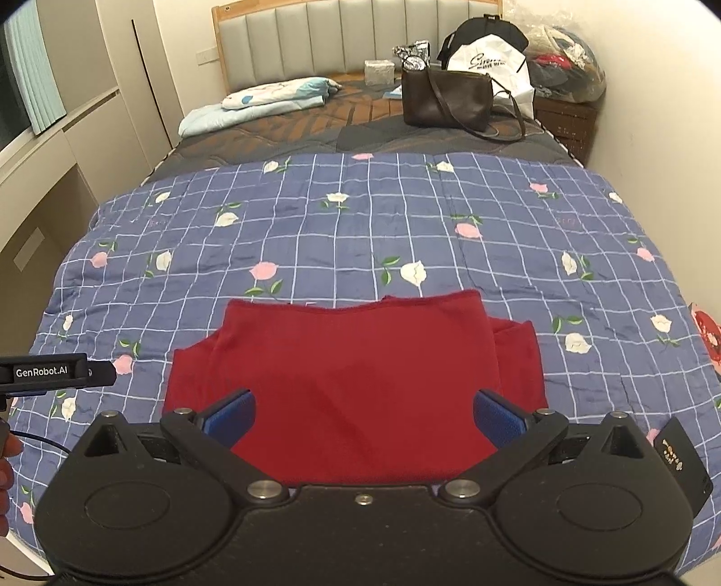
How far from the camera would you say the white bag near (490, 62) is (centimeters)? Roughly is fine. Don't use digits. ninety-five centimetres
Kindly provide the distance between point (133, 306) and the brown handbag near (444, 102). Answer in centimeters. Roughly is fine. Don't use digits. one hundred centimetres
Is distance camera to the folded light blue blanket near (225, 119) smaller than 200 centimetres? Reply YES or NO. YES
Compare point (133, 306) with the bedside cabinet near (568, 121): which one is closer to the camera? point (133, 306)
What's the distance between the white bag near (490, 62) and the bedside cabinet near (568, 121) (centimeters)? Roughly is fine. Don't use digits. seventy-four centimetres
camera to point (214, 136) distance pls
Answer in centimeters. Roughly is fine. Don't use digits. one hundred eight centimetres
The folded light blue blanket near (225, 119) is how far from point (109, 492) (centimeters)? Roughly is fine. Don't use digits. one hundred forty-two centimetres
